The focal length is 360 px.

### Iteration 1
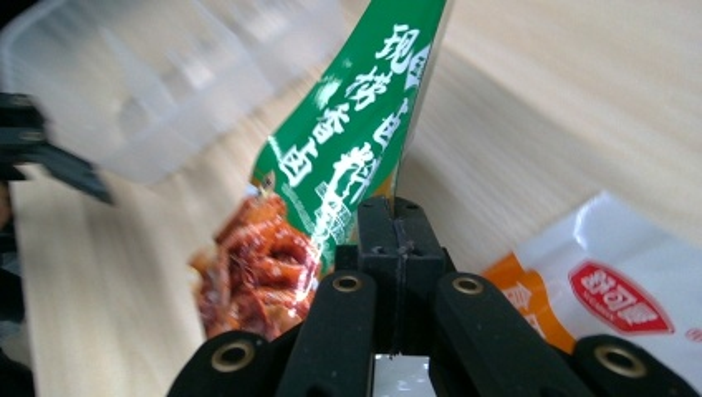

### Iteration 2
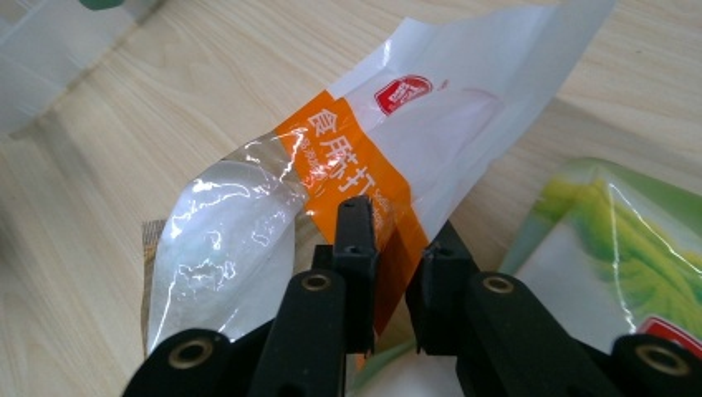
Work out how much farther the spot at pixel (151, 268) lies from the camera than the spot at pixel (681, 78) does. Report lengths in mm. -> 39
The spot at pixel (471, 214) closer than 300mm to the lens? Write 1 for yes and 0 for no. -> 1
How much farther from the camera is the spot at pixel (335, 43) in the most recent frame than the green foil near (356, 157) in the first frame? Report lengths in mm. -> 51
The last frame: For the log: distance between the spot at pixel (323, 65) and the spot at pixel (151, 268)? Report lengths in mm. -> 151
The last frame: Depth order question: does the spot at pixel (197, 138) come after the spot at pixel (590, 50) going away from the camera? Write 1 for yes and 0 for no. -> 1
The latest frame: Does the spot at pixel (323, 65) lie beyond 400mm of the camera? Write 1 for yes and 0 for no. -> 0
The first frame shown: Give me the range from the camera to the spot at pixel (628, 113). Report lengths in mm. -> 211
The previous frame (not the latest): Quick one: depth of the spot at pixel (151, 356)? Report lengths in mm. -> 226
